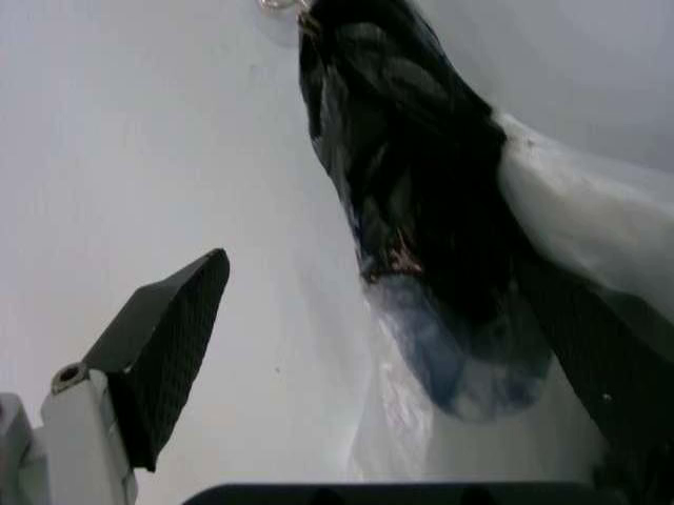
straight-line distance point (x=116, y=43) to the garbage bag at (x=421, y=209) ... 169 mm
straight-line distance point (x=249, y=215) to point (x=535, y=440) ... 146 mm
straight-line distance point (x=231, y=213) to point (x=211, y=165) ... 21 mm
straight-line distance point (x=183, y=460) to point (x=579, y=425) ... 279 mm
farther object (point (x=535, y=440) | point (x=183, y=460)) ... point (x=183, y=460)
